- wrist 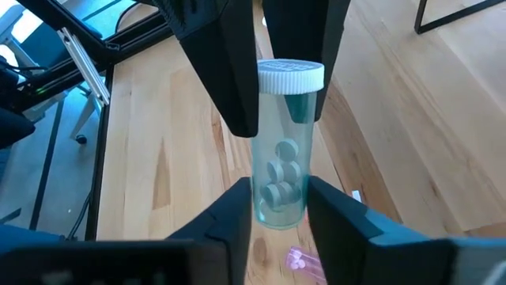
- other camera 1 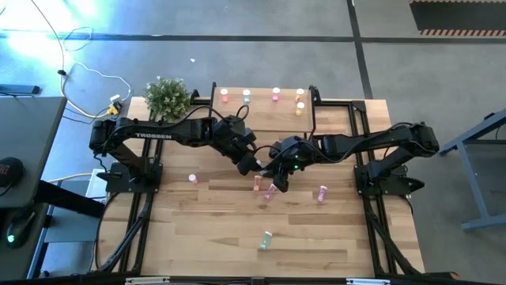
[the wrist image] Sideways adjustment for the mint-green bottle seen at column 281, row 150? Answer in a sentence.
In the left-right direction, the mint-green bottle seen at column 281, row 150 is displaced from the claw by 0.2 centimeters to the left.
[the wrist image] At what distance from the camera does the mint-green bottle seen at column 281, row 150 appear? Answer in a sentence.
The mint-green bottle seen at column 281, row 150 appears at a camera distance of 9.4 centimeters.
